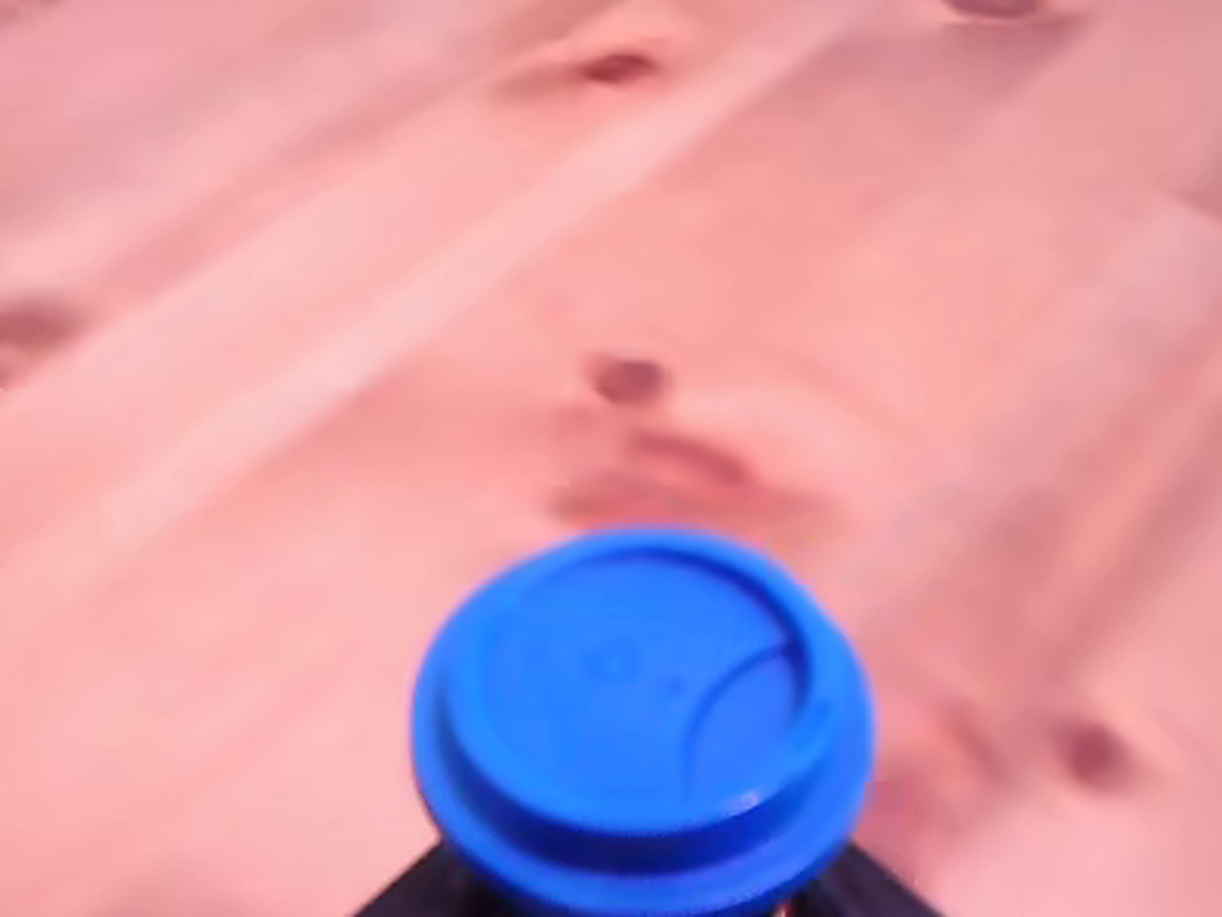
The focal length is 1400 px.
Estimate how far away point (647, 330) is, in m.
0.28
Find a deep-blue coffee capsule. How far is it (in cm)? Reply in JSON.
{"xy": [644, 758], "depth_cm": 9.9}
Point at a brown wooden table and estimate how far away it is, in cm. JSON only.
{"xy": [204, 564], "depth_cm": 23.1}
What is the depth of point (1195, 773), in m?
0.22
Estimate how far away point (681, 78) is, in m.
0.33
